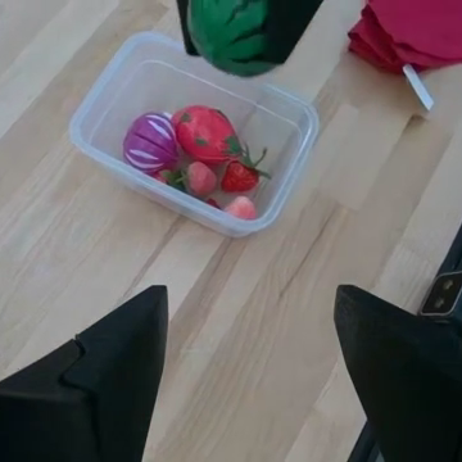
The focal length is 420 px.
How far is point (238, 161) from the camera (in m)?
0.366
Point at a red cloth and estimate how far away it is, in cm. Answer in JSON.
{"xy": [426, 34], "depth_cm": 42.6}
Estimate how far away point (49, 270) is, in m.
0.367
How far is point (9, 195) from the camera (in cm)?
38.3
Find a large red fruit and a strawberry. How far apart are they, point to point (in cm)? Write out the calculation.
Large red fruit: at (204, 130), depth ≈ 35.6 cm
Strawberry: at (241, 177), depth ≈ 36.8 cm
Offset in the image plane ≈ 5.1 cm
Depth offset = 36.8 − 35.6 = 1.2 cm
Straight-line distance = √(offset in the image plane² + depth offset²) = √(5.1² + 1.2²) = 5.2 cm
